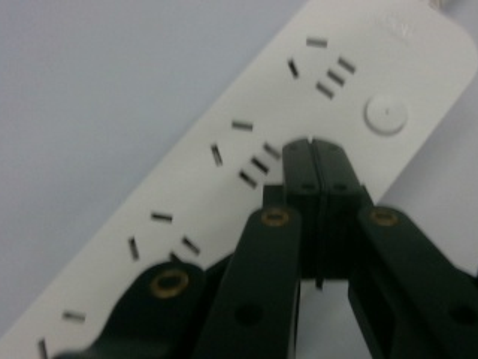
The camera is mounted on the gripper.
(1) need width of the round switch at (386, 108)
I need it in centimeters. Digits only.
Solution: 1.4
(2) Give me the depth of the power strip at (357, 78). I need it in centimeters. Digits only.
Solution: 11.6
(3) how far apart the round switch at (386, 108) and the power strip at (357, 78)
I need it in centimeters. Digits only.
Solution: 1.5
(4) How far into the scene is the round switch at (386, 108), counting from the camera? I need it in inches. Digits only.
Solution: 4.4
